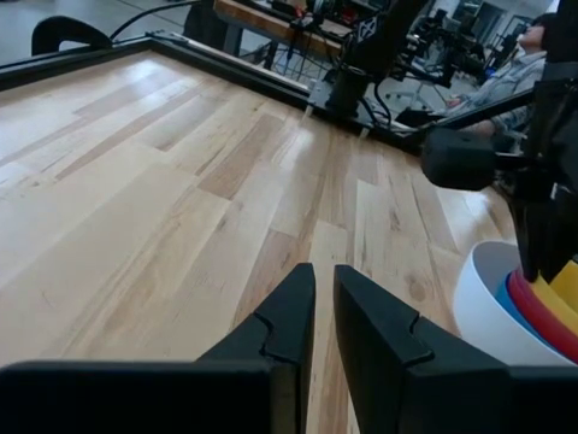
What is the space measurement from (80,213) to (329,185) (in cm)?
30.1

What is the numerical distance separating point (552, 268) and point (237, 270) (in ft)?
0.793

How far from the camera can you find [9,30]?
2847mm

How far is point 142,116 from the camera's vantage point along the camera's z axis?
47.7 centimetres

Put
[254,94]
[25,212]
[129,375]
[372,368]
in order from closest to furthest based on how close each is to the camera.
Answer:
[129,375] → [372,368] → [25,212] → [254,94]

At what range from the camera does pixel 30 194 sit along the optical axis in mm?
292

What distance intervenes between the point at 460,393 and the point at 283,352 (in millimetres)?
27

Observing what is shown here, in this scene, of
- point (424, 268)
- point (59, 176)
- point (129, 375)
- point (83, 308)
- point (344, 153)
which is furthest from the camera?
point (344, 153)

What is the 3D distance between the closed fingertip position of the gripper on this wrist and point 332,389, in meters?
0.170

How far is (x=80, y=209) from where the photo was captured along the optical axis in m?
0.299

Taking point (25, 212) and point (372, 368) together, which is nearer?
point (372, 368)

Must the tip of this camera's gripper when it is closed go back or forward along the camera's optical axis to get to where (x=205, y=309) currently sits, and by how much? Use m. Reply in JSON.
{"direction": "forward", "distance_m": 0.157}

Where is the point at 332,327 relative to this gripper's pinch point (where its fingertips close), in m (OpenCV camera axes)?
(0.023, 0.064, 0.188)

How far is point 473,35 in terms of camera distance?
101.48 inches

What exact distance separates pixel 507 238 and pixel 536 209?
1.130 ft

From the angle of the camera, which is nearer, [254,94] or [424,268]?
[424,268]

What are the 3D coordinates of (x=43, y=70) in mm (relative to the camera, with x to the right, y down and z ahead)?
(-302, -180, 479)

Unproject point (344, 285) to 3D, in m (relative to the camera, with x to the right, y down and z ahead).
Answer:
(0.013, 0.016, 0.091)

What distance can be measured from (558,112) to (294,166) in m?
0.312

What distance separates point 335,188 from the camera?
50.6 centimetres

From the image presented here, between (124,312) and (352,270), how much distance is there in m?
0.188

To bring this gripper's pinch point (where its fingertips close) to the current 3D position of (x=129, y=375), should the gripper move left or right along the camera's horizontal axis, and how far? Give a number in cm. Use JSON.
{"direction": "left", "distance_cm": 2.5}

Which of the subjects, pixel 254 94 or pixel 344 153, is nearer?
pixel 344 153

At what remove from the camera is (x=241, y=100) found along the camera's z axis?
668mm

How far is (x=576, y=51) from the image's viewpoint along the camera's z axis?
0.239 meters

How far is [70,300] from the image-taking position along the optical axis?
232 mm

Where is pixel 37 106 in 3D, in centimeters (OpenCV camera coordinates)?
(-26.0, -11.4, 40.3)
